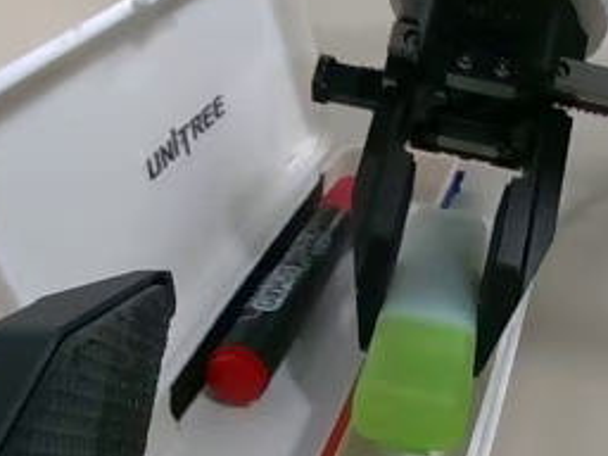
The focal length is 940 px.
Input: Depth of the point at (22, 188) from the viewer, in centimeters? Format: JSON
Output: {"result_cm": 20.3}
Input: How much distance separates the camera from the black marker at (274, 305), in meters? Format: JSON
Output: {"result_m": 0.255}
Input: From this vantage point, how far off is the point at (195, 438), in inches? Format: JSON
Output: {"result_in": 9.5}
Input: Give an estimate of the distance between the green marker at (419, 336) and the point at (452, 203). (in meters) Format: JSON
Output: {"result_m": 0.107}
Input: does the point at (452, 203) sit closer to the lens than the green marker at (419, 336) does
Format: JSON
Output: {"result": false}
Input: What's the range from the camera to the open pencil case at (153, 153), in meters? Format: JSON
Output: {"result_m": 0.246}
